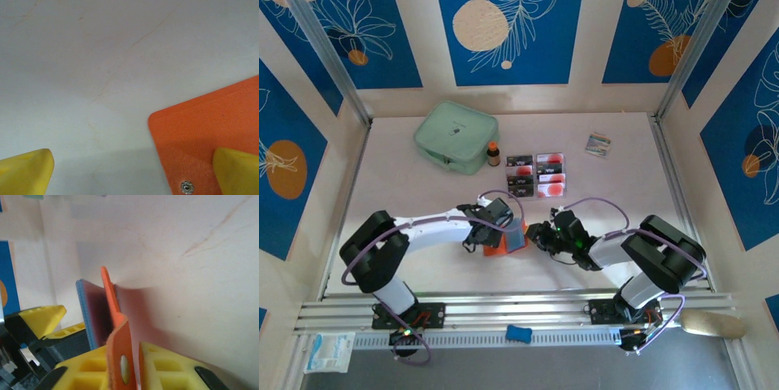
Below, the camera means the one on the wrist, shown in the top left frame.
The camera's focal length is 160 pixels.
Query: What left-right and up-down translation of the end effector aligns it with the snap stud @ (186, 187), leaving depth alone? Use centimetres.
Result: Right by 3.5 centimetres and down by 2.6 centimetres
